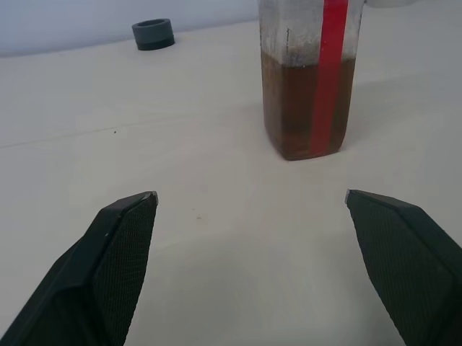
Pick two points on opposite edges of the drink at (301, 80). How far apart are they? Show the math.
Real size ≈ 6.1 cm
Opposite edges: (262, 80), (352, 80)
Apparent size = 352 − 262 = 90 px
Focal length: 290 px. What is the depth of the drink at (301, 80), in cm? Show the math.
Distance from the camera = focal length × real size / apparent size = 290 × 6.1 / 90 = 19.7 cm
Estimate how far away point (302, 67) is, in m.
0.169
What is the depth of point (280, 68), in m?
0.172
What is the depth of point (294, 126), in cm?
19.1
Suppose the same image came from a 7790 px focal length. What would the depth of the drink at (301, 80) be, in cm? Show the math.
Distance from the camera = focal length × real size / apparent size = 7790 × 6.1 / 90 = 528.0 cm
